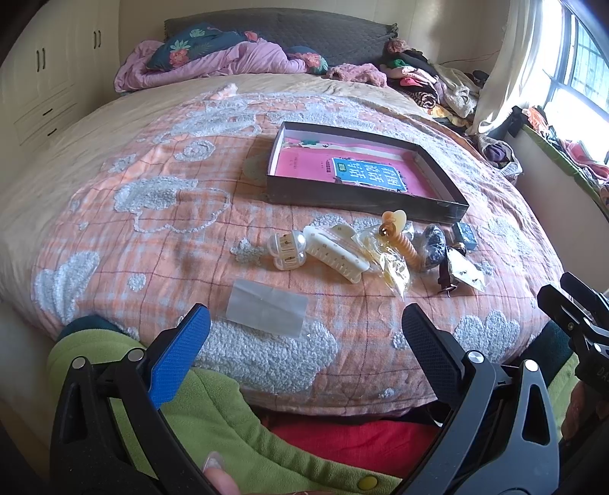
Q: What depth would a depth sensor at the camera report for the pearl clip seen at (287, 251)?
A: approximately 22.2 cm
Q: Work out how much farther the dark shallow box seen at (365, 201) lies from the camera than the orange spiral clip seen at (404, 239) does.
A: approximately 4.6 cm
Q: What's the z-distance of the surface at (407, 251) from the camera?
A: approximately 25.0 cm
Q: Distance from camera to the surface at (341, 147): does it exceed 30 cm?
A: yes
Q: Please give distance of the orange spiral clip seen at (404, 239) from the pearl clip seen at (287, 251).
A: approximately 12.9 cm
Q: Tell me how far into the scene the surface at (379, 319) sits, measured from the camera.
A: approximately 21.5 cm
